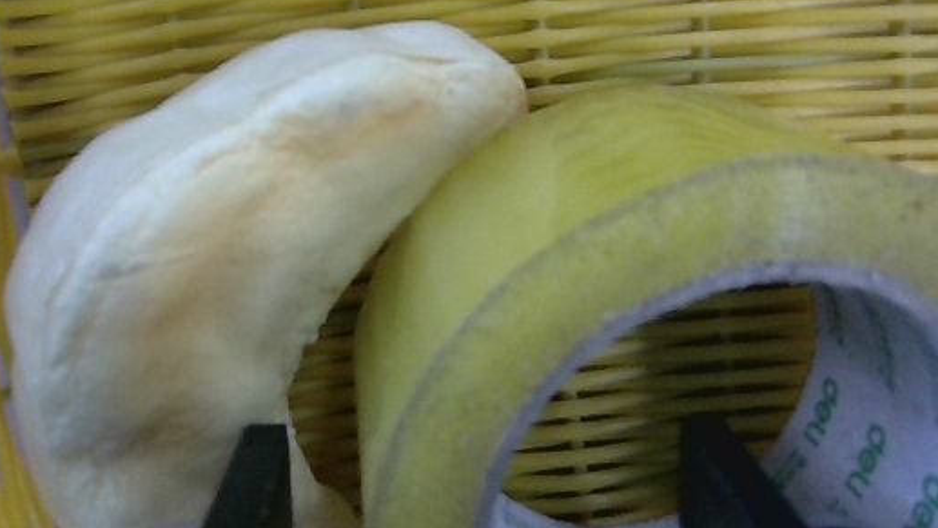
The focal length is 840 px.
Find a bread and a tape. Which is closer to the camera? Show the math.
Bread: at (200, 264), depth ≈ 13.1 cm
Tape: at (561, 244), depth ≈ 11.1 cm
Compare the depths: 11.1 < 13.1
Closer: tape
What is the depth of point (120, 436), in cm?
13.2
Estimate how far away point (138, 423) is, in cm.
13.3
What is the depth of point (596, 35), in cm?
16.3
